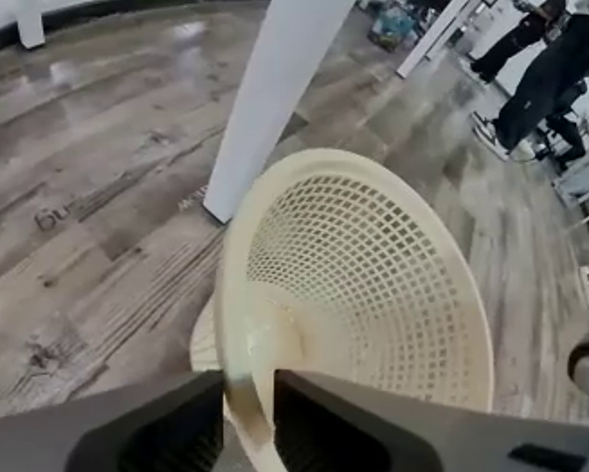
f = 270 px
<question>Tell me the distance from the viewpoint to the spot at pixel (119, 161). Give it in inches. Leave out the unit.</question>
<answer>15.7</answer>
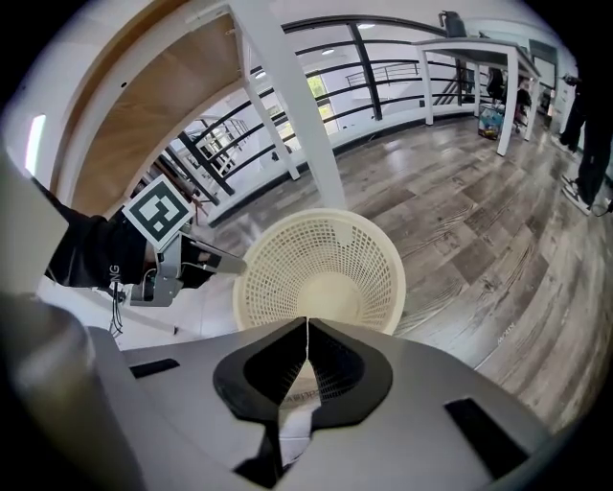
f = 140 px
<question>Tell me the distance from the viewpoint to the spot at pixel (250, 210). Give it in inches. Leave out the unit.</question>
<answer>37.5</answer>
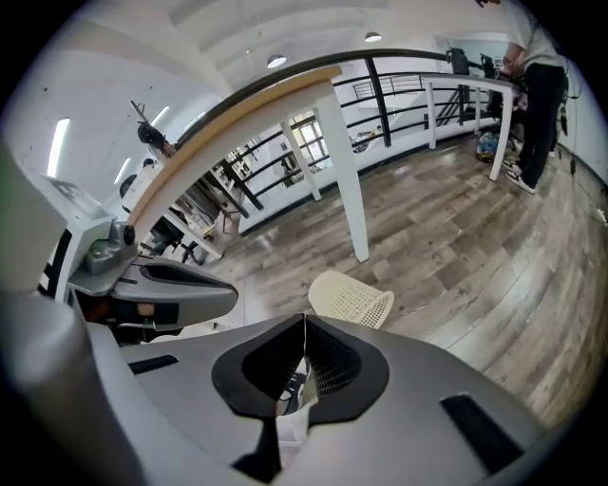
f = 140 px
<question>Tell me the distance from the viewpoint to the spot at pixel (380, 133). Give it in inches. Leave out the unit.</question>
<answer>41.1</answer>
